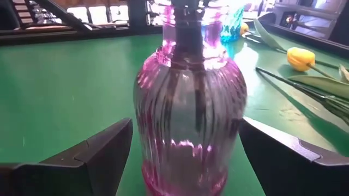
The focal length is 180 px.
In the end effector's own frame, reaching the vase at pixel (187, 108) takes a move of 0.1 in to the left, 0.8 in up and 0.8 in back.
